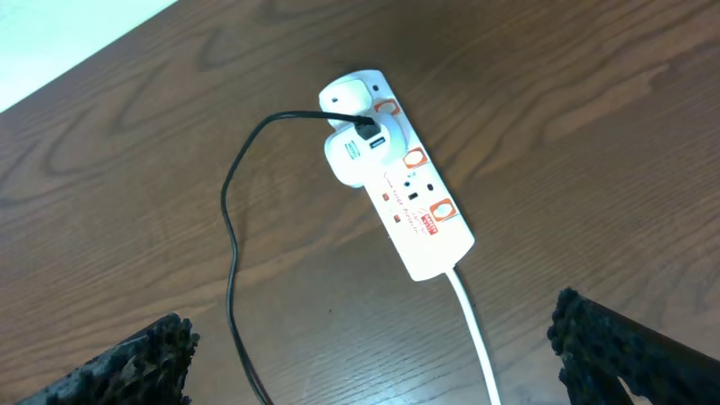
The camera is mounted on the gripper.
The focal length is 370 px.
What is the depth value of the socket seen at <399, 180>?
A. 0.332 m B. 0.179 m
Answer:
A
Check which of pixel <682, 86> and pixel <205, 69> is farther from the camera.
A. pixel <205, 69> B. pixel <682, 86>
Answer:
A
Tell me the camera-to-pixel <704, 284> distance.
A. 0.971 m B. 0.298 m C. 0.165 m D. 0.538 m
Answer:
B
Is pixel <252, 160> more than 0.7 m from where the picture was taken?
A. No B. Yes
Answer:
A
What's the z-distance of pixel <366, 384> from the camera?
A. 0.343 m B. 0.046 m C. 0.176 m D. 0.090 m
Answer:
A
